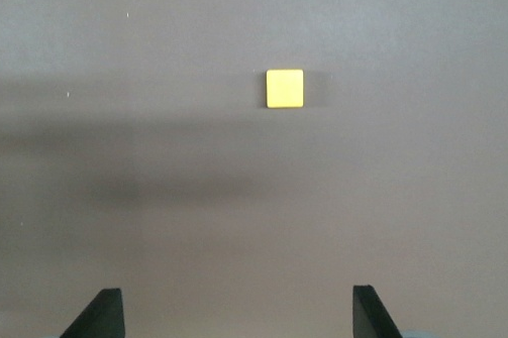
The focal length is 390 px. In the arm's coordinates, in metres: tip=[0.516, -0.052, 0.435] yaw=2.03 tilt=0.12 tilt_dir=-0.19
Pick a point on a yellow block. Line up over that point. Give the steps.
Yellow block: at (285, 83)
Going straight down, the gripper lands at: (274, 130)
Offset right in the image ≈ 0.017 m
Offset up in the image ≈ 0.072 m
Image right, in the arm's axes = (cos(yaw), sin(yaw)) = (cos(2.03), sin(2.03)) = (-0.443, 0.896)
Image up, in the arm's axes = (-sin(yaw), cos(yaw)) = (-0.896, -0.443)
Move = offset right * image right + offset up * image up = 0.017 * (-0.443, 0.896) + 0.072 * (-0.896, -0.443) = (-0.072, -0.017) m
Target = tip + move = (0.516, -0.052) + (-0.072, -0.017) = (0.444, -0.069) m
Distance to move = sqrt((-0.072)^2 + (-0.017)^2) = 0.074 m
Lined up to begin with (within 0.02 m)? 0.074 >= 0.02, so no
